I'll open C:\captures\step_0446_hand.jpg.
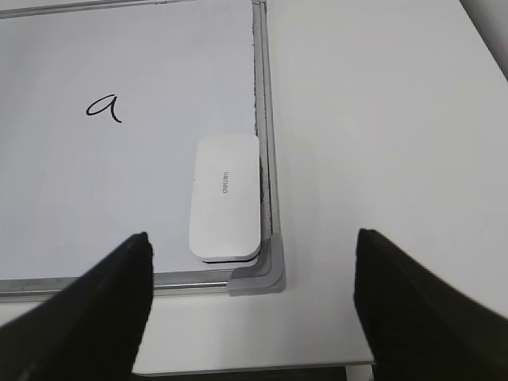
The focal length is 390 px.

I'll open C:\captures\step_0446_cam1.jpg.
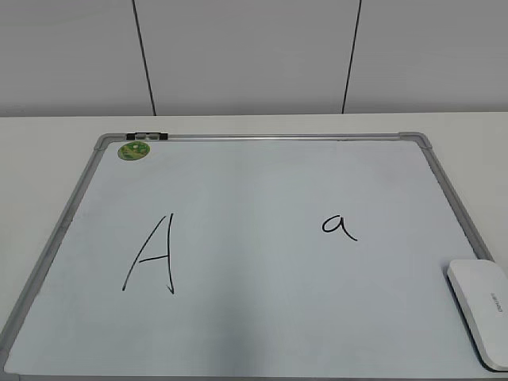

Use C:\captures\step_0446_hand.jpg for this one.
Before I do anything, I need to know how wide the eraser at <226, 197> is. 6.1 centimetres
